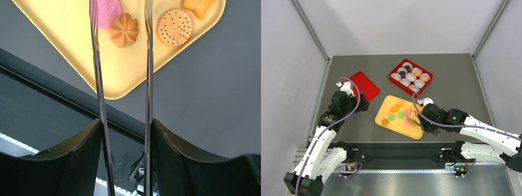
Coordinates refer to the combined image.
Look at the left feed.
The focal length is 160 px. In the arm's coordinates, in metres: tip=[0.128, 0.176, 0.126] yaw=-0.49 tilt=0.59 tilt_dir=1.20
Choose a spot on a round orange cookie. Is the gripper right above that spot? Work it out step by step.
Round orange cookie: pixel (175, 27)
Spot straight below the gripper: (133, 90)
Gap right in the picture ~ 0.057 m
Gap up in the picture ~ 0.094 m
Picture right, in the arm's axes = (cos(yaw), sin(yaw)) = (cos(-0.49), sin(-0.49)) = (0.882, -0.471)
Picture up, in the arm's axes = (-sin(yaw), cos(yaw)) = (0.471, 0.882)
Move = gap right * picture right + gap up * picture up = 0.057 * (0.882, -0.471) + 0.094 * (0.471, 0.882) = (0.095, 0.056) m
New position = tip + move = (0.128, 0.176) + (0.095, 0.056) = (0.223, 0.232) m
Distance to move = sqrt(0.095**2 + 0.056**2) = 0.110 m
Lined up (within 0.02 m)? 0.110 >= 0.02, so no
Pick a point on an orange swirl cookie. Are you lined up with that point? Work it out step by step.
Orange swirl cookie: pixel (124, 30)
Spot straight below the gripper: (133, 90)
Gap right in the picture ~ -0.012 m
Gap up in the picture ~ 0.090 m
Picture right, in the arm's axes = (cos(yaw), sin(yaw)) = (cos(-0.49), sin(-0.49)) = (0.882, -0.471)
Picture up, in the arm's axes = (-sin(yaw), cos(yaw)) = (0.471, 0.882)
Move = gap right * picture right + gap up * picture up = -0.012 * (0.882, -0.471) + 0.090 * (0.471, 0.882) = (0.032, 0.085) m
New position = tip + move = (0.128, 0.176) + (0.032, 0.085) = (0.160, 0.261) m
Distance to move = sqrt(0.032**2 + 0.085**2) = 0.091 m
Lined up (within 0.02 m)? 0.091 >= 0.02, so no
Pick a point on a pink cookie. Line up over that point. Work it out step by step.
Pink cookie: pixel (110, 12)
Spot straight below the gripper: (133, 90)
Gap right in the picture ~ -0.031 m
Gap up in the picture ~ 0.114 m
Picture right, in the arm's axes = (cos(yaw), sin(yaw)) = (cos(-0.49), sin(-0.49)) = (0.882, -0.471)
Picture up, in the arm's axes = (-sin(yaw), cos(yaw)) = (0.471, 0.882)
Move = gap right * picture right + gap up * picture up = -0.031 * (0.882, -0.471) + 0.114 * (0.471, 0.882) = (0.026, 0.115) m
New position = tip + move = (0.128, 0.176) + (0.026, 0.115) = (0.154, 0.291) m
Distance to move = sqrt(0.026**2 + 0.115**2) = 0.118 m
Already lined up (within 0.02 m)? 0.118 >= 0.02, so no
